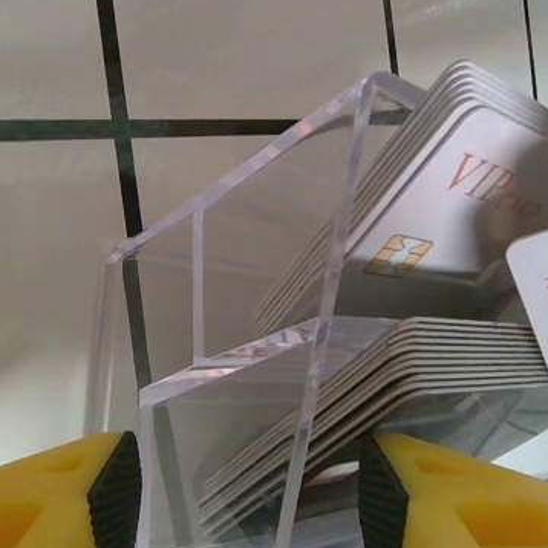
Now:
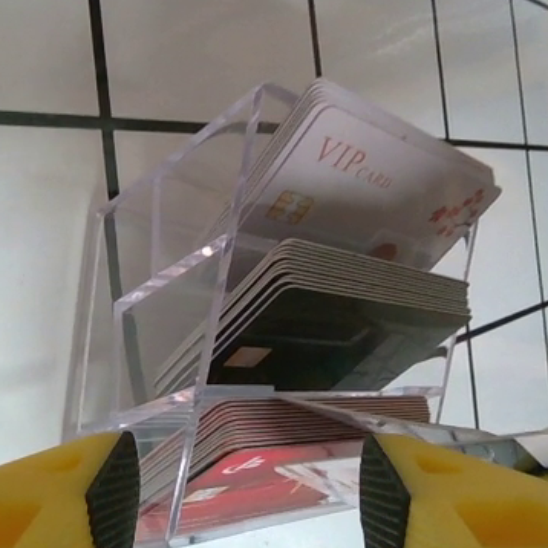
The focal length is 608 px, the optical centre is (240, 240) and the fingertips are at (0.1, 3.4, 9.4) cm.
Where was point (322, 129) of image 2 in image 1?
[461, 142]
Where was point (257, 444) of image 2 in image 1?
out of view
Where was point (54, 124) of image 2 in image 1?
[46, 136]
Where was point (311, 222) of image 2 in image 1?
[424, 273]
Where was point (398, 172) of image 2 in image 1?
out of view
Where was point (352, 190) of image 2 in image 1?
[487, 225]
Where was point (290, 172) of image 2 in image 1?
[406, 208]
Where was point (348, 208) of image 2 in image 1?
[476, 250]
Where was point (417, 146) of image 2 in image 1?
out of view
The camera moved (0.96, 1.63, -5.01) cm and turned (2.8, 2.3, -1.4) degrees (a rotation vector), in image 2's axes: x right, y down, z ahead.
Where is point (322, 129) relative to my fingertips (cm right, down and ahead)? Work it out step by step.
In image 1: (461, 142)
Lens distortion: small
Corrected for the turn = (461, 142) rotated by (-2.8, -2.3, 1.4) degrees = (434, 178)
Disparity in x = 434 - 322 = 112 px
Pixels from centre = 434 - 240 = 194 px
Depth = (focal length * move right - pixels from centre * move ahead) / disparity = (608 * 0.96 - 194 * (-5.01)) / 112 = (583.68 - (-971.94)) / 112 = 1555.62 / 112 = 13.9 cm
Right of the camera = (x - centre x) * depth / focal length = (322 - 240) * 13.9 / 608 = 1.9 cm
Down from the camera = (y - centre y) * depth / focal length = (129 - 240) * 13.9 / 608 = -2.5 cm
From the fingertips = (right, down, depth) - fingertips = (1.9, -2.5, 13.9) - (0.1, 3.4, 9.4) = (1.8, -5.9, 4.5) cm
Would the fingertips close on that exact spot? no
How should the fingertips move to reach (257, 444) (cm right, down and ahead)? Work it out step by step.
In image 1: out of view, so can't triangulate
Depth by eye ~ 13.3 cm
Right of the camera = (x - centre x) * depth / focal length = (257 - 240) * 13.3 / 608 = 0.4 cm
Down from the camera = (y - centre y) * depth / focal length = (444 - 240) * 13.3 / 608 = 4.5 cm
From the fingertips = (right, down, depth) - fingertips = (0.4, 4.5, 13.3) - (0.1, 3.4, 9.4) = (0.3, 1.1, 3.9) cm
Would the fingertips close on that exact spot? no
